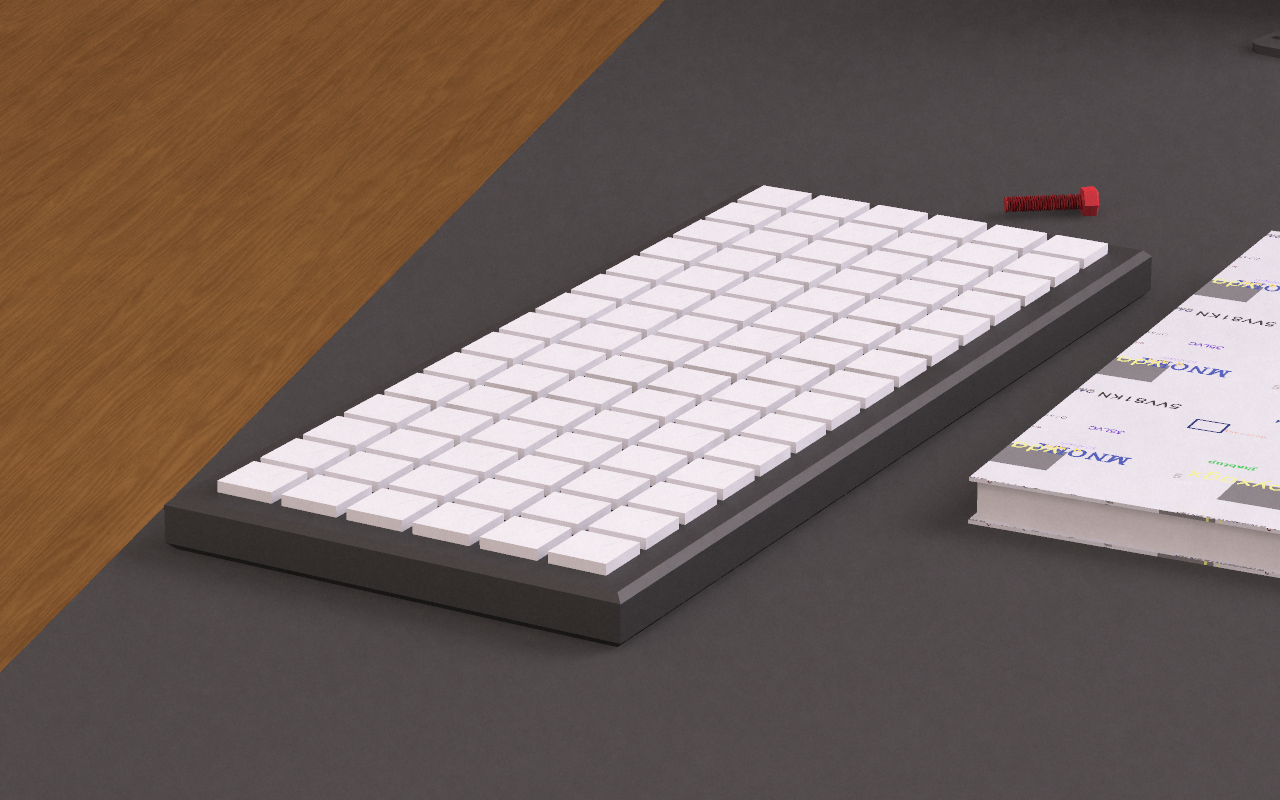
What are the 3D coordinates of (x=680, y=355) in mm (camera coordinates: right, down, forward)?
(11, -12, 1283)

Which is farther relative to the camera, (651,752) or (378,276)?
(378,276)

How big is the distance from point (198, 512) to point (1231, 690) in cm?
25.8

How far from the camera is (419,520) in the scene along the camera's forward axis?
1170mm

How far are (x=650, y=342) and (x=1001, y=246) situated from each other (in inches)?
5.14

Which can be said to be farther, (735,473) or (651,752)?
(735,473)

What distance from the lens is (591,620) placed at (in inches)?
44.81

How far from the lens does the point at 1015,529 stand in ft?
3.96

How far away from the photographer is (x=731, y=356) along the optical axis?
128.2 cm

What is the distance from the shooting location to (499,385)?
126.2 centimetres

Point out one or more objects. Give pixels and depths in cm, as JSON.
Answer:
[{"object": "bolt", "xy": [1056, 202], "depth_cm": 145.0}]

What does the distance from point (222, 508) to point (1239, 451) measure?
258 mm

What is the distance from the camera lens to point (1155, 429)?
1242mm

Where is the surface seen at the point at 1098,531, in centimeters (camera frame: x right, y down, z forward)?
(11.4, 3.3, 120.1)

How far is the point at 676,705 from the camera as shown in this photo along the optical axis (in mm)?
1107

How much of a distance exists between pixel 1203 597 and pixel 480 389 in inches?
8.07

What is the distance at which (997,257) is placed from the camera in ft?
4.46
